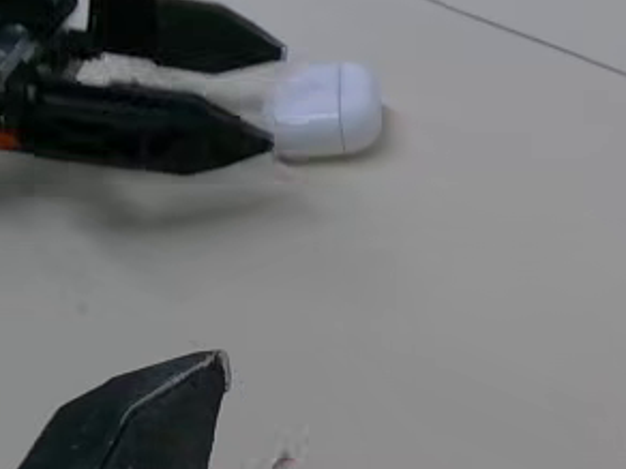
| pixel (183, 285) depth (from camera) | 10.1 inches. |
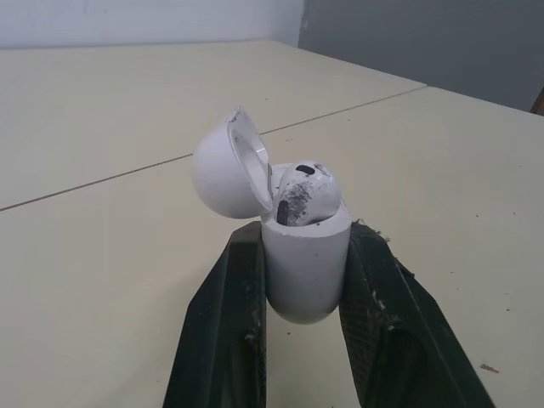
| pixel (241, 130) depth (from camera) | 2.9 inches. |
